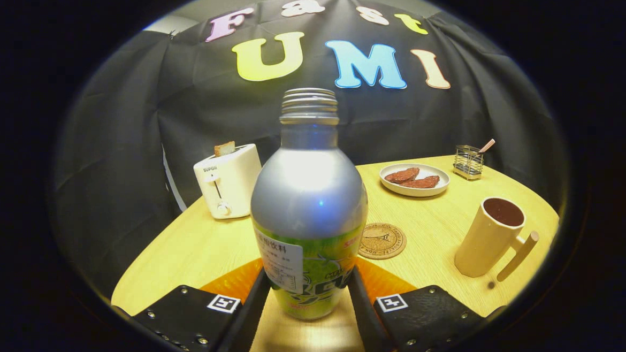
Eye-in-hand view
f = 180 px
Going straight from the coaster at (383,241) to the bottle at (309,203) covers 20.5 centimeters.
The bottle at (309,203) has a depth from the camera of 7.0 centimeters.
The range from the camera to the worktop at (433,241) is 20.3 centimeters.
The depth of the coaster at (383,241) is 22.1 centimeters.
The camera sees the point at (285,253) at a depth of 7.6 centimeters.
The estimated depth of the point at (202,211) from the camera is 38.5 centimeters.
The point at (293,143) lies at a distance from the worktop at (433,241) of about 26.2 centimeters.
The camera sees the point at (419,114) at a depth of 65.1 centimeters.
